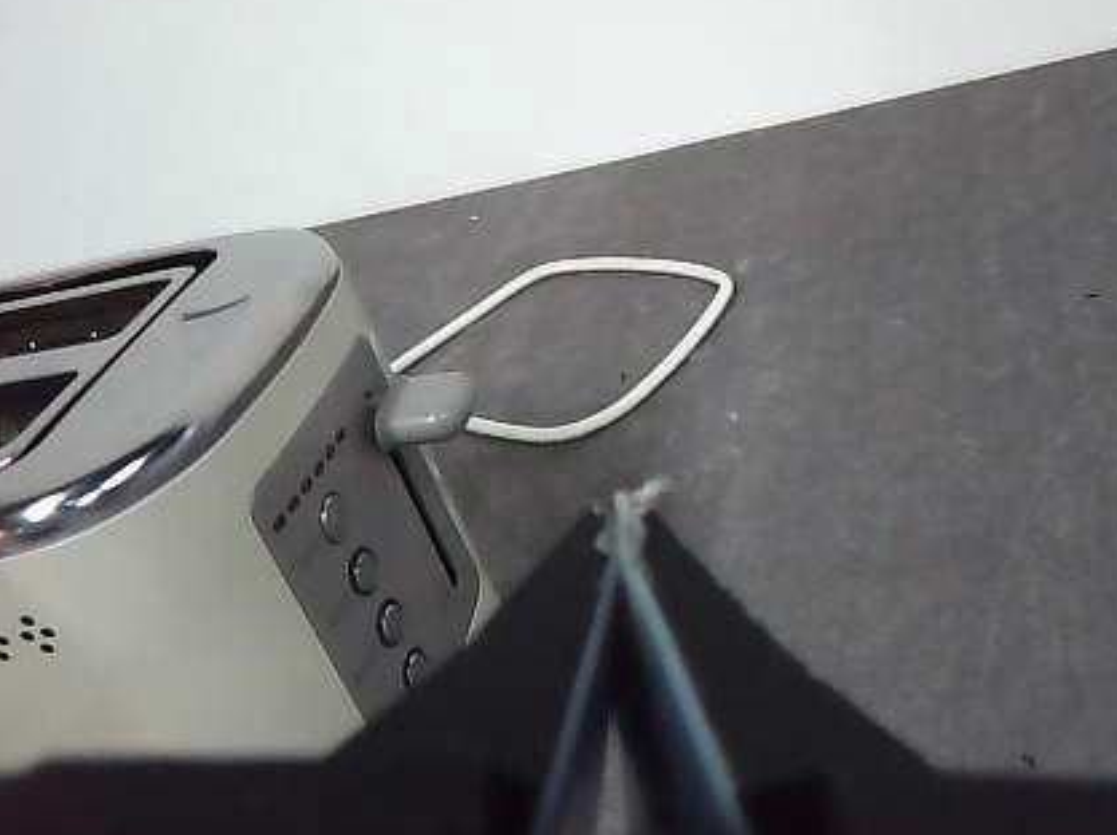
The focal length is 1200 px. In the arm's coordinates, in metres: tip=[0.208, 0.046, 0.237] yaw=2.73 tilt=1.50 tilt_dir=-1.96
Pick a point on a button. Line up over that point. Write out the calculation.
Button: at (333, 517)
Where the gripper would land: below the image
Error right in the image ≈ -0.118 m
Error up in the image ≈ 0.172 m
Image right, in the arm's axes = (cos(yaw), sin(yaw)) = (cos(2.73), sin(2.73)) = (-0.916, 0.400)
Image up, in the arm's axes = (-sin(yaw), cos(yaw)) = (-0.400, -0.916)
Move = error right * image right + error up * image up = -0.118 * (-0.916, 0.400) + 0.172 * (-0.400, -0.916) = (0.039, -0.205) m
Goal = tip + move = (0.208, 0.046) + (0.039, -0.205) = (0.247, -0.159) m
Length of the move = sqrt(0.039^2 + (-0.205)^2) = 0.209 m
Lined up before moving (within 0.02 m)? 0.209 >= 0.02, so no
